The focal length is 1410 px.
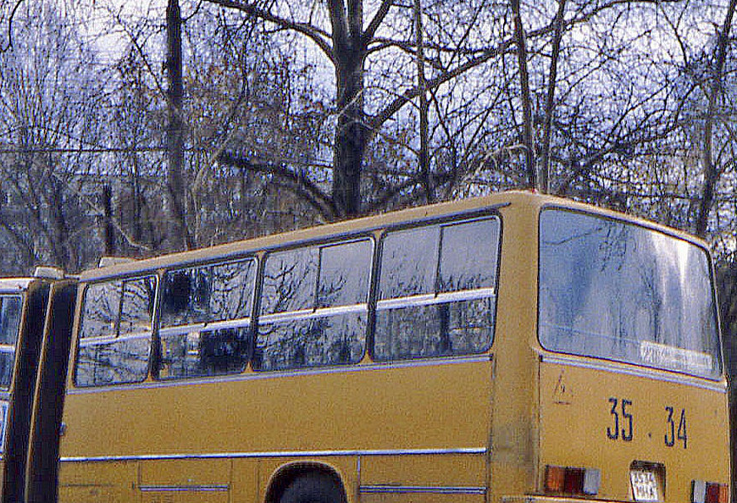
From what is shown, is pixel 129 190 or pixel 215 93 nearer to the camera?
pixel 215 93

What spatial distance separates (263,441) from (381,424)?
1410mm

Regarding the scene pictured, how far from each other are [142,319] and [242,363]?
1786 mm

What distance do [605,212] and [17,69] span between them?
13.8m

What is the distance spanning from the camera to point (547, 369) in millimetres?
9045

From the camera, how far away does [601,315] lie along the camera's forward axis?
962 centimetres

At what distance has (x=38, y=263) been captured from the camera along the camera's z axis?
135ft

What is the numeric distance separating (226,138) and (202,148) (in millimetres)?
449

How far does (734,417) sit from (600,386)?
7016mm

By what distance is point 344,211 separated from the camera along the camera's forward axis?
17.7 m

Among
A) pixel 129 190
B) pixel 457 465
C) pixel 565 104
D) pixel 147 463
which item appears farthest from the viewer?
pixel 129 190

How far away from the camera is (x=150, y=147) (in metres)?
17.8

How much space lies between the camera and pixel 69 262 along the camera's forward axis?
34.4 m

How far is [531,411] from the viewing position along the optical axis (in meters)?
8.90

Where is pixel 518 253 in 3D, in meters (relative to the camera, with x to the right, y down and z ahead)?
(0.97, 0.02, 9.24)

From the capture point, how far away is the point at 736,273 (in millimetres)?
15439

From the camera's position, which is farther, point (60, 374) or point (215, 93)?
point (215, 93)

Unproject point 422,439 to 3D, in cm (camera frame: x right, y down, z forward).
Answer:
(37, 128, 951)

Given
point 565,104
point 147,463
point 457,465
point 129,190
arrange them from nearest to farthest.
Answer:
point 457,465
point 147,463
point 565,104
point 129,190

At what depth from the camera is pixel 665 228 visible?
10.3 metres

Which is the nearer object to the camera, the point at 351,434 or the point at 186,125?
the point at 351,434

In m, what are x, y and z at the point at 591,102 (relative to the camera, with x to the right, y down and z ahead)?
(2.38, -1.58, 15.25)

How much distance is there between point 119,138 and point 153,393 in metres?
6.64
